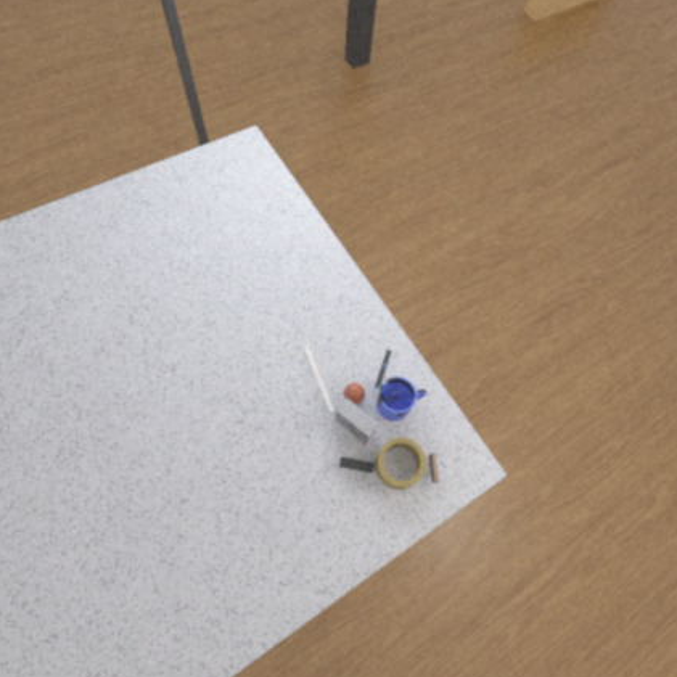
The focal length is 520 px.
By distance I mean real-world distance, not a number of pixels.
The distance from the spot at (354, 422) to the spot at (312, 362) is 18.5 cm.
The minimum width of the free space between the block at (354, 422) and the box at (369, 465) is 3.8 cm.
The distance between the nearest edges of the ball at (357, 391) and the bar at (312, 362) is 3.0 cm.
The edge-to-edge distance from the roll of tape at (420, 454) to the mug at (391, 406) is 4.4 cm.
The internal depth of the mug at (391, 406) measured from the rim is 6.9 cm.
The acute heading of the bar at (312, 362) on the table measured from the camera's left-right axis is 68 deg.
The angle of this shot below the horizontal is 66 deg.
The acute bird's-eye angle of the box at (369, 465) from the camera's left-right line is 11 deg.
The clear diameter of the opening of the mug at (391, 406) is 7.1 cm.
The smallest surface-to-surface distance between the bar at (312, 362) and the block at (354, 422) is 1.3 cm.
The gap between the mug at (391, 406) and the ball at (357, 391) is 2.6 cm.
